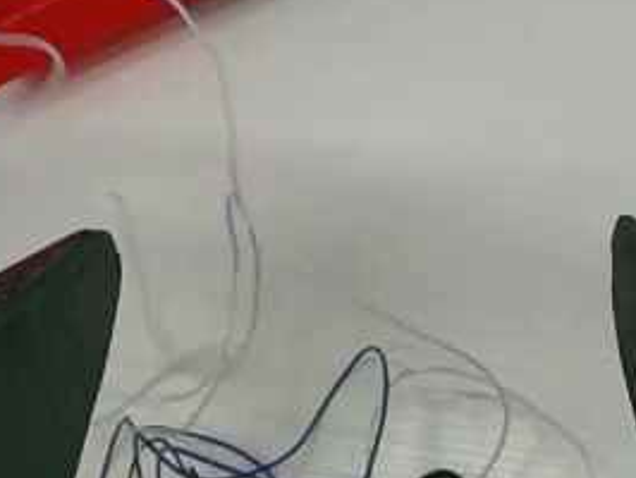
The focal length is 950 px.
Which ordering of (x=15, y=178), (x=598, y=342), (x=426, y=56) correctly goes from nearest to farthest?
1. (x=598, y=342)
2. (x=426, y=56)
3. (x=15, y=178)

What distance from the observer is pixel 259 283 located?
1.348 feet

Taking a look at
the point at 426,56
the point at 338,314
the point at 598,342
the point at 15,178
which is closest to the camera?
the point at 598,342

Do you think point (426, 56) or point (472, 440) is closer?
point (472, 440)

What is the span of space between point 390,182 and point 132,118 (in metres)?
0.143

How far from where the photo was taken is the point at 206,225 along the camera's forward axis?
432 mm

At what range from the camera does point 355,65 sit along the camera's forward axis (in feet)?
1.433

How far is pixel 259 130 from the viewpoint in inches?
17.39

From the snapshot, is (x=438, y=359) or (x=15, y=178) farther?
(x=15, y=178)

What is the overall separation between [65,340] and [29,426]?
0.59 inches

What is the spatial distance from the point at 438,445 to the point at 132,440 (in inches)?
5.06

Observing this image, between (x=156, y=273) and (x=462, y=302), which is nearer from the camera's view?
(x=462, y=302)

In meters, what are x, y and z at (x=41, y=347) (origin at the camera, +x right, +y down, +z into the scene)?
(-0.034, 0.013, 0.123)

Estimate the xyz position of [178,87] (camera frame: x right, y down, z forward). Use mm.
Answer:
(-69, -76, 469)

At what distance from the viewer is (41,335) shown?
0.402ft

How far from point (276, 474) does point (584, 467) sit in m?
0.117

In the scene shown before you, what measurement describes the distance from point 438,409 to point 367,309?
0.051 meters

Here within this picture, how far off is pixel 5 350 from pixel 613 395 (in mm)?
273

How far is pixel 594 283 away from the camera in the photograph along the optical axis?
359mm

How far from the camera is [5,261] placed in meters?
0.464

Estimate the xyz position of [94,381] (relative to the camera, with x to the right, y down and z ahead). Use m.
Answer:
(-0.032, 0.020, 0.144)

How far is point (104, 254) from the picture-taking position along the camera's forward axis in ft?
0.484

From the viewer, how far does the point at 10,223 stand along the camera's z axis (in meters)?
0.471
